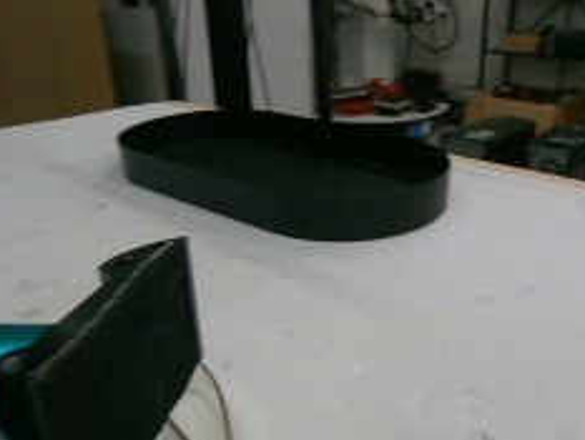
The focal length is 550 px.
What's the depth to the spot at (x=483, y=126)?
1.8 meters.
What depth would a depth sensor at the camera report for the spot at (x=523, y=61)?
3.2 meters.
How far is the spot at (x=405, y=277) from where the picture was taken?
0.3 meters.
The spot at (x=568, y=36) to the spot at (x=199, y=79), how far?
2.2 meters.
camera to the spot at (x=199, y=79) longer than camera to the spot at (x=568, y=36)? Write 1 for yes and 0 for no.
0
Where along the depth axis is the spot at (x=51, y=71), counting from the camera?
1.8 meters.
